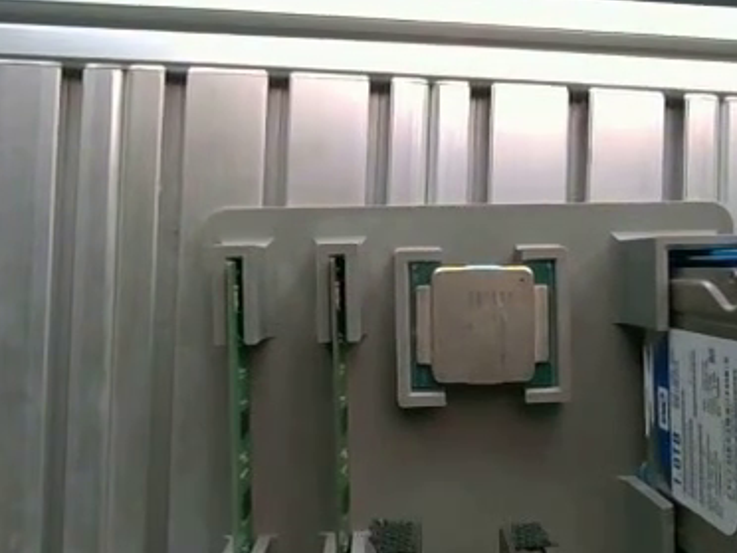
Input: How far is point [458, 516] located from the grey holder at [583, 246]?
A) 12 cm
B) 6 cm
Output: A) 12 cm
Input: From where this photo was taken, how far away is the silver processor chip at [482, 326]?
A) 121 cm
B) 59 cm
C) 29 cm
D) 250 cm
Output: C) 29 cm
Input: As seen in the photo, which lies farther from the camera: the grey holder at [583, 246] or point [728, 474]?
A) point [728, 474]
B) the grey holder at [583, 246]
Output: B) the grey holder at [583, 246]
